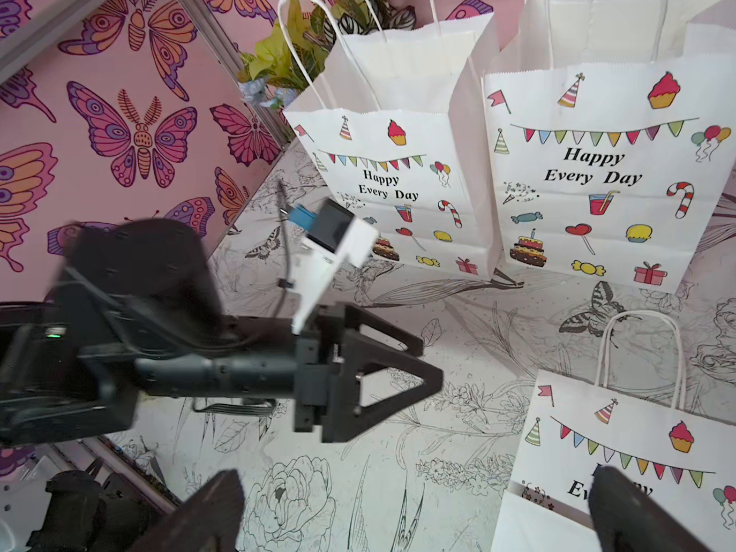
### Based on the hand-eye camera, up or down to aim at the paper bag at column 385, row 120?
Up in the wrist-cam view.

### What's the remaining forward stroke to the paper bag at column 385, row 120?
319 mm more.

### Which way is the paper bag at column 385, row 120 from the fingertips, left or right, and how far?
31 mm to the left, more or less.

